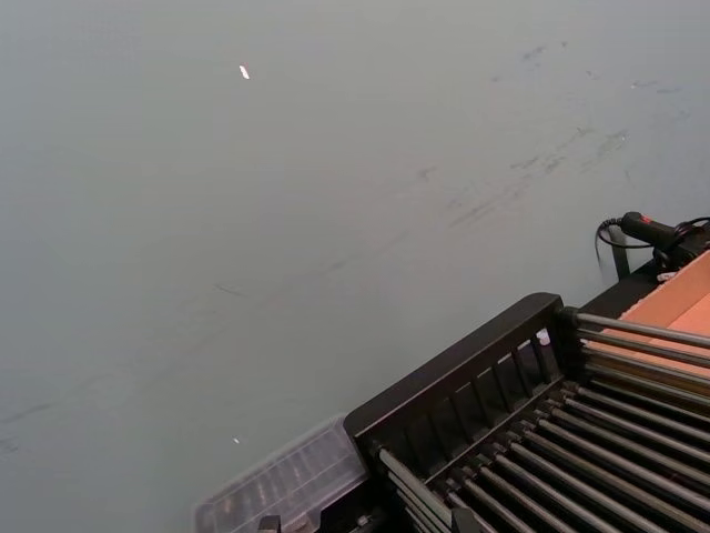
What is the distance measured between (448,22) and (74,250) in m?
0.393

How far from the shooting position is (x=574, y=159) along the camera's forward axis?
0.541 metres

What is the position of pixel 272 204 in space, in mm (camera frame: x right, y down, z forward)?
(-80, -58, 410)

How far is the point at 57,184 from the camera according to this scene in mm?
351

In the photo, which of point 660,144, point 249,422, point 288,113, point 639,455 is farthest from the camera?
point 660,144

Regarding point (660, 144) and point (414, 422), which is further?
point (660, 144)

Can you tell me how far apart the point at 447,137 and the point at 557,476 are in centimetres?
32.5

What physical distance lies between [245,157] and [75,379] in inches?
10.24

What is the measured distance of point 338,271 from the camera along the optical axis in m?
0.455

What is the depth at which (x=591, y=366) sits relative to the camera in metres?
0.403

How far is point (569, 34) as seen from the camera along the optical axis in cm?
47.8

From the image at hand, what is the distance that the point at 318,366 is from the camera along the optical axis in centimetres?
48.3

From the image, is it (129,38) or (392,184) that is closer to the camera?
(129,38)

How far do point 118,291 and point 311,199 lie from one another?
0.193 m

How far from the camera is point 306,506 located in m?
0.379

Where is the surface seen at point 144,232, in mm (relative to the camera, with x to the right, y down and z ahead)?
(-187, -30, 383)

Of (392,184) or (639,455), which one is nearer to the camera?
(639,455)

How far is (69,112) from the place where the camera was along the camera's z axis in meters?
0.334

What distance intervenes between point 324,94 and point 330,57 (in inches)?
1.22

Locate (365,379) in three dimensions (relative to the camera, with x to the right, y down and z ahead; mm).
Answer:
(8, 130, 510)

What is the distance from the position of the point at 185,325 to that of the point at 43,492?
21.5cm

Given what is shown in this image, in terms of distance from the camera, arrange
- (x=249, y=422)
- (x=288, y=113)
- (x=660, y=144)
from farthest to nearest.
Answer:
1. (x=660, y=144)
2. (x=249, y=422)
3. (x=288, y=113)

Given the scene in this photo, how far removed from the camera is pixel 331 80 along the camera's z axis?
384 millimetres
